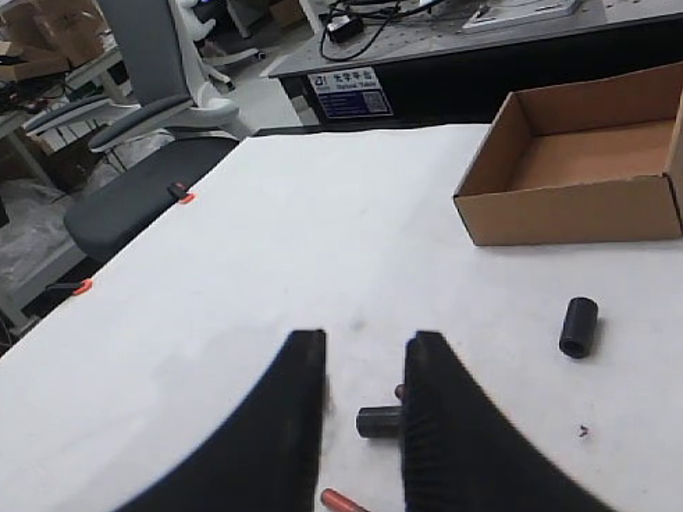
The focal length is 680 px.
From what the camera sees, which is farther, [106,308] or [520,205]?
[106,308]

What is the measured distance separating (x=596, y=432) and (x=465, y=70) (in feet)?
1.523

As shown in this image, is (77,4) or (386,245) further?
(77,4)

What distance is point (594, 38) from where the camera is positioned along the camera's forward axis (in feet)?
1.978

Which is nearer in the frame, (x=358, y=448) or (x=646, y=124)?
(x=358, y=448)

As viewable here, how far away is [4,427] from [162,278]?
0.191 meters

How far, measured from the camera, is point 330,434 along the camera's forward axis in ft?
1.467

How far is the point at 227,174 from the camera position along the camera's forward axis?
87.3 centimetres

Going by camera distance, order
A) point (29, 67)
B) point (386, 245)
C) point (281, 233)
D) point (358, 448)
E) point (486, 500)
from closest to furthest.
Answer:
1. point (486, 500)
2. point (358, 448)
3. point (386, 245)
4. point (281, 233)
5. point (29, 67)

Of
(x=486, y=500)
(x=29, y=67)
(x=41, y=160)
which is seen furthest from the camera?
(x=41, y=160)

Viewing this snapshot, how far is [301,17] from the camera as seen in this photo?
4767mm

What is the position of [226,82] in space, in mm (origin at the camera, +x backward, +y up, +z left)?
(-4082, 1049, 700)

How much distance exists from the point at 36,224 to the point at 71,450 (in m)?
2.178

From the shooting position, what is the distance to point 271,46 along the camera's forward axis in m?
4.609

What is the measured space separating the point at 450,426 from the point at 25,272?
2.618 m

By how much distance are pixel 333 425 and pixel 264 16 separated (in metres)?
4.967

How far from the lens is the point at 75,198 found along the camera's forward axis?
275.6cm

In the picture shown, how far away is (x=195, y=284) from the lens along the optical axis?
0.682m

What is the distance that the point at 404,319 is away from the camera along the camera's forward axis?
49.8 cm

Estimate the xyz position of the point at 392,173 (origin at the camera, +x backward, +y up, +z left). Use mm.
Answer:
(-677, 83, -52)

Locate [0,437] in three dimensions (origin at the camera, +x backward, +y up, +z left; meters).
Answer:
(-0.625, -0.157, 0.297)

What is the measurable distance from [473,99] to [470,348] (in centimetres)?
38.4

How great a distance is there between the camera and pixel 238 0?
4.740 meters
